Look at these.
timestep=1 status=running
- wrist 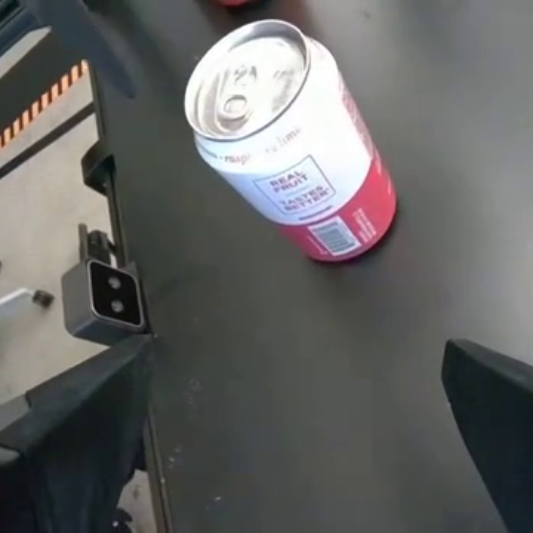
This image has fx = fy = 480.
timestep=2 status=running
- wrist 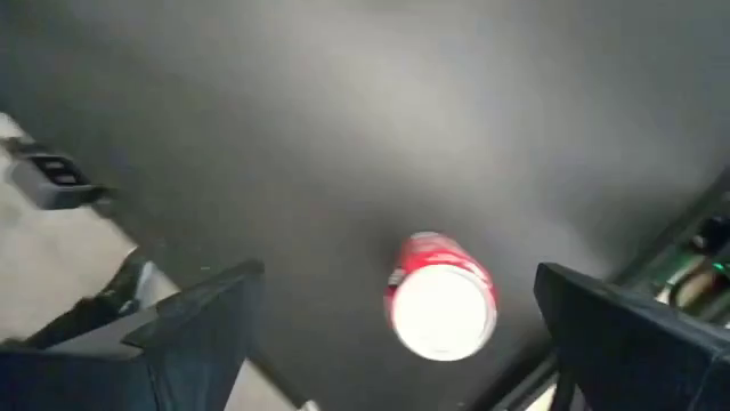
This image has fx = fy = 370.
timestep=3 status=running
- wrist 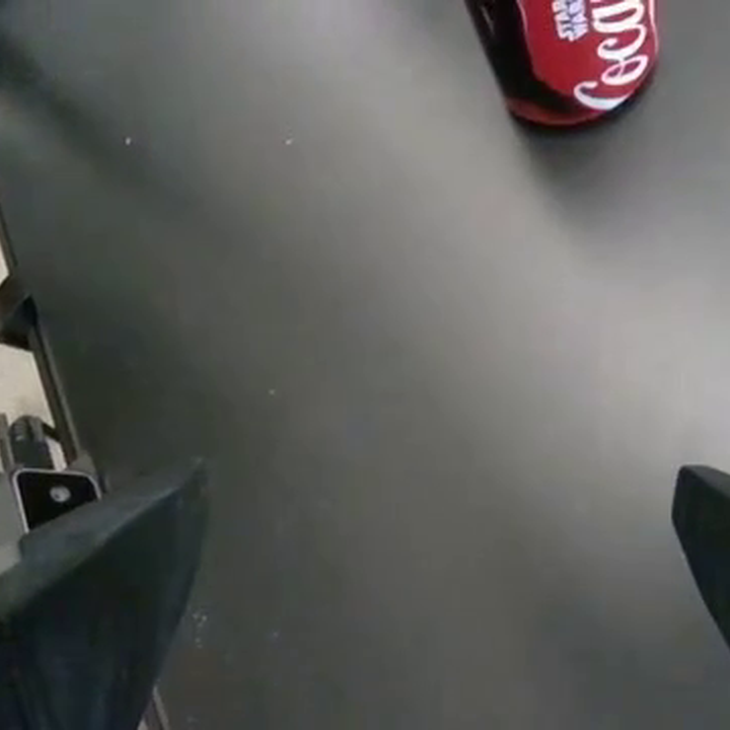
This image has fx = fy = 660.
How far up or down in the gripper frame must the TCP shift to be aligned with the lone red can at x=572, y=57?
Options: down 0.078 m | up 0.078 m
up 0.078 m
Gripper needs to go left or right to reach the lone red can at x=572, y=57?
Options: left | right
right
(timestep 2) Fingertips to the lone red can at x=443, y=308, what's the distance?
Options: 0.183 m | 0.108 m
0.108 m
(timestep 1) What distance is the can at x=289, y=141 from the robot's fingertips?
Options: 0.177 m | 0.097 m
0.097 m
